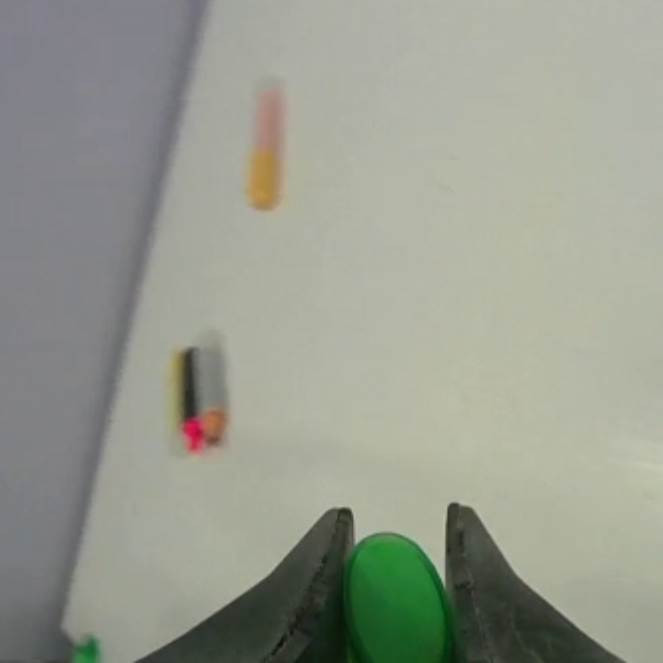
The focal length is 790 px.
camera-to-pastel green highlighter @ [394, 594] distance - 12.4 cm
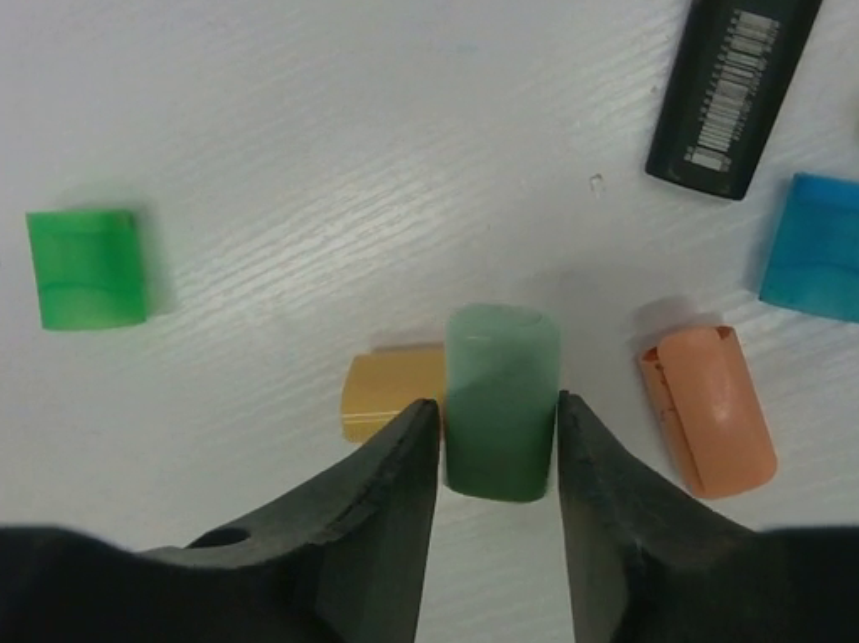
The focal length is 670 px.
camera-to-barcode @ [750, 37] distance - 14.0 cm
